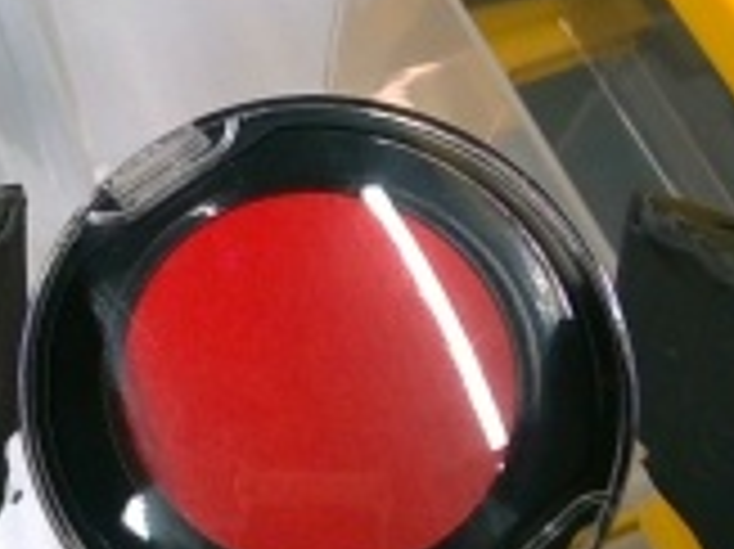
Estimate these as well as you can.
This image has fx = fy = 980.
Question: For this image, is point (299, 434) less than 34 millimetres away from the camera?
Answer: no

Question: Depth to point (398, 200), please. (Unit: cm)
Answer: ~9.0 centimetres

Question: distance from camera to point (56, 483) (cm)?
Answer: ~7.8 centimetres

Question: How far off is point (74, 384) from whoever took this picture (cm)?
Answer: ~8.1 centimetres

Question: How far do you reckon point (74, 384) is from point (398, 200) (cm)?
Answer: ~3.3 centimetres

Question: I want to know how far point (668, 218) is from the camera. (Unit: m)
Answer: ~0.097 metres

